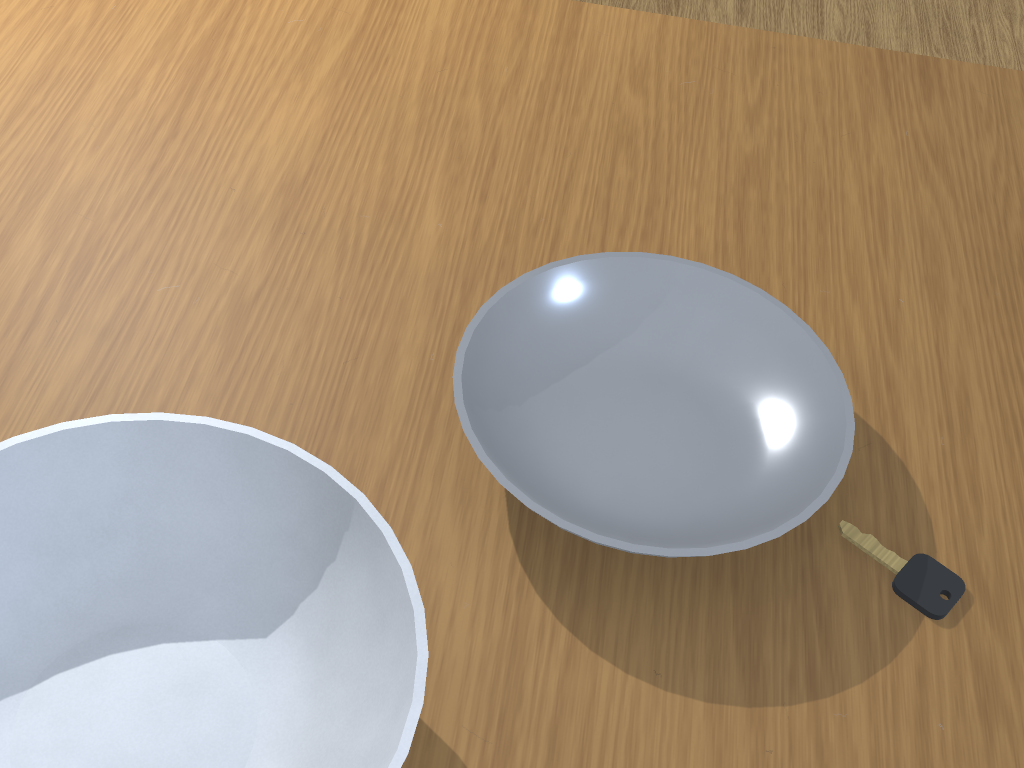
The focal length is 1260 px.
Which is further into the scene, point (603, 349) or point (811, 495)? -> point (603, 349)
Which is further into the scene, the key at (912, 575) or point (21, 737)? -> key at (912, 575)
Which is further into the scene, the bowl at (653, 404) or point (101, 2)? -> point (101, 2)
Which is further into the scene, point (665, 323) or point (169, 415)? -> point (665, 323)
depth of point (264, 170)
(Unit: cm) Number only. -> 54.6
